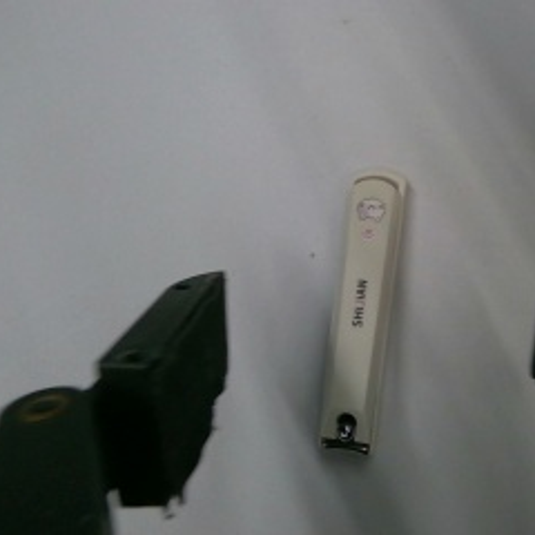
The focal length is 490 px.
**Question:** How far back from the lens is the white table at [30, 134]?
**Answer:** It's about 15.1 centimetres away.

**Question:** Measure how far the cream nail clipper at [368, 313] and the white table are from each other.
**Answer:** Just about 12.2 centimetres.

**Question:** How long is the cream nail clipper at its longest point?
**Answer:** Probably 6.8 centimetres.

